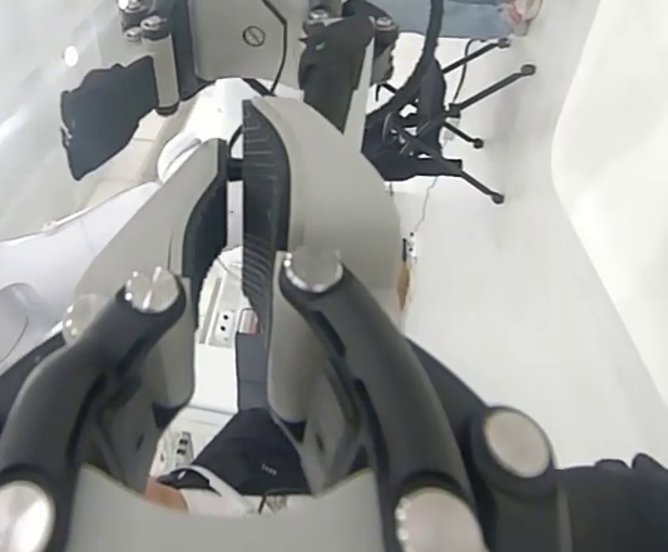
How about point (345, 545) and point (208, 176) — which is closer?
point (345, 545)

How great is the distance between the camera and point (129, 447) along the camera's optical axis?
0.279 feet

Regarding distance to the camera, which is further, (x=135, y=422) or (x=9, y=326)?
(x=9, y=326)

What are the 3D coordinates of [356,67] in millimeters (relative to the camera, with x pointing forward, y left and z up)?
(179, -7, 70)

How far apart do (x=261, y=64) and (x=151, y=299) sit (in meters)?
0.14

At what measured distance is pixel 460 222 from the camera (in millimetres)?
3689

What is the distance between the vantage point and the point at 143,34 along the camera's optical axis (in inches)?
6.99

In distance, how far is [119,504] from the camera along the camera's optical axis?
2.68 inches

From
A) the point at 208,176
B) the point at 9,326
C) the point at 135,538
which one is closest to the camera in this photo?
the point at 135,538

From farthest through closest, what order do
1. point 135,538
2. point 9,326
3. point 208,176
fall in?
point 9,326, point 208,176, point 135,538

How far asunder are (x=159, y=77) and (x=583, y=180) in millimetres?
427

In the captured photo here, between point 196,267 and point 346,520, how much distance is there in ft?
0.16

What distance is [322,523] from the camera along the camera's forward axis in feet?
0.23

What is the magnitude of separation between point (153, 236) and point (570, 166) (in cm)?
51.1

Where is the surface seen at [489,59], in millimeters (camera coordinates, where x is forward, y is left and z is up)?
(3089, -845, 1215)

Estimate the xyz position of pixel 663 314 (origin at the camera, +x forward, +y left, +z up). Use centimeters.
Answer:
(41.3, -20.0, -1.4)

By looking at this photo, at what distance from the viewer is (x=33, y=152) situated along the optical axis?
15.709ft

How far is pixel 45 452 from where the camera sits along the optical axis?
0.07 m

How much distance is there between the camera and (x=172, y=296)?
87mm

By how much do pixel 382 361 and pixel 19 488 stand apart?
46mm

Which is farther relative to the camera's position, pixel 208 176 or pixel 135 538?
pixel 208 176

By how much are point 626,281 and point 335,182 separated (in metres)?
0.41

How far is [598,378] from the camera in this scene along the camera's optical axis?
2.09 metres
